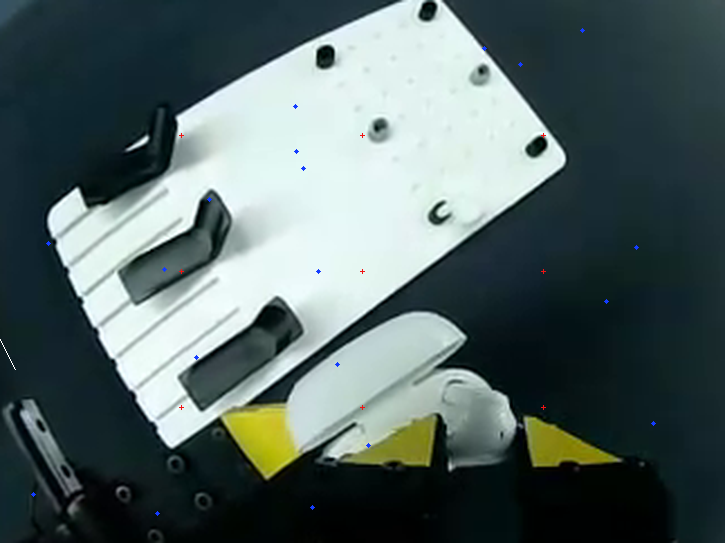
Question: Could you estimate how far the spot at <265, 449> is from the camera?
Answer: Estimated at 4.5 inches.

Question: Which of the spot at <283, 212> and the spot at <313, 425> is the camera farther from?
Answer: The spot at <283, 212> is the farther one.

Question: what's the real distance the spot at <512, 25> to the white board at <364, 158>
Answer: 6.4 inches

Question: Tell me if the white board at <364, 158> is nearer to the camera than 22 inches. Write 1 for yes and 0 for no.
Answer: 1

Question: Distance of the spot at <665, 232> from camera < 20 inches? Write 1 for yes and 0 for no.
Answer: 1

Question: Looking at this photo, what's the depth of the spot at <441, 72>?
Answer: It's about 11.1 inches away.

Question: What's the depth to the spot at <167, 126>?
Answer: About 8.9 inches from the camera.

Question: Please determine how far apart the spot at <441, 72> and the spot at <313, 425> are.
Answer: Close to 9.8 inches.

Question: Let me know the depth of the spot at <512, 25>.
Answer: Its depth is about 12.0 inches.

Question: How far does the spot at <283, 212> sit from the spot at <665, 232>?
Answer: 10.4 inches

